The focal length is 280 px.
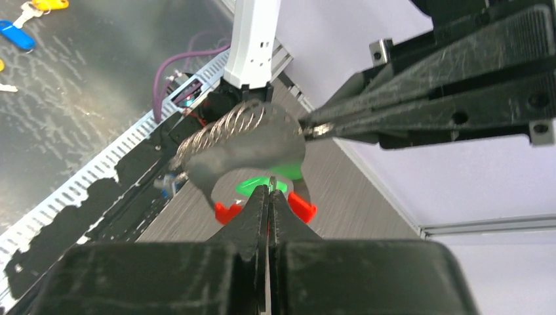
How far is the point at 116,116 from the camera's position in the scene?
0.46 meters

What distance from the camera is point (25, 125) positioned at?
387 millimetres

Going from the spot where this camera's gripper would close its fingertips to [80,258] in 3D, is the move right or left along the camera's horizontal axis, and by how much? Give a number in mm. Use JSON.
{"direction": "left", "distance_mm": 20}

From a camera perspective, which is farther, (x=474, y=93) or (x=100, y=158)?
(x=100, y=158)

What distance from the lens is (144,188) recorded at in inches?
17.96

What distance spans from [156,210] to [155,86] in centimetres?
21.7

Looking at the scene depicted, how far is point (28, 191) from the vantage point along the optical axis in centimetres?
37.0

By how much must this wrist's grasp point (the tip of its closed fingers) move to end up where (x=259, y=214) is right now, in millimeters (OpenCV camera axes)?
(-2, 2, -45)

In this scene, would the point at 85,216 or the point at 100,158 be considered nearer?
the point at 85,216

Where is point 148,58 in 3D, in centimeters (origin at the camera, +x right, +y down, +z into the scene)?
(-23.2, -18.8, 52.0)

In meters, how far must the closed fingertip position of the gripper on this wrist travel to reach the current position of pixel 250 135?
0.04

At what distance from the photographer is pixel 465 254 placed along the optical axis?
828 millimetres

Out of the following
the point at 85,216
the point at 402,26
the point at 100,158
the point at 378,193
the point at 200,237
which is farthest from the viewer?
the point at 378,193

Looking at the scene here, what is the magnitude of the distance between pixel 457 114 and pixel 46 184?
0.47m

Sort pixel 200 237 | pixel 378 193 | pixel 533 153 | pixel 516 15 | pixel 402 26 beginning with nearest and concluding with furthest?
pixel 516 15 → pixel 200 237 → pixel 402 26 → pixel 533 153 → pixel 378 193

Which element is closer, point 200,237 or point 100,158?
point 100,158

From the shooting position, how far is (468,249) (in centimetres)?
83.0

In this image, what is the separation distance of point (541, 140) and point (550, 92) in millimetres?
32

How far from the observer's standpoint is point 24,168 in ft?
1.23

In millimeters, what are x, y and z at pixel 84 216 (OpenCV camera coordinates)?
(-269, 79, 397)

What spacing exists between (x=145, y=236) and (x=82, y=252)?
17.84 inches

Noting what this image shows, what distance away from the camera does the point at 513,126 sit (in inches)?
6.10

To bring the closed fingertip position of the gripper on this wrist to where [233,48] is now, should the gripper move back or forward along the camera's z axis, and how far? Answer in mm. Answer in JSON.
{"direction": "forward", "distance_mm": 270}

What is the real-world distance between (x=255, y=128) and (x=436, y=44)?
0.378ft

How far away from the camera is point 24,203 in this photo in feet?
1.20

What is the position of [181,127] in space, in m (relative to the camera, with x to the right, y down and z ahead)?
(-0.169, -0.061, 0.515)
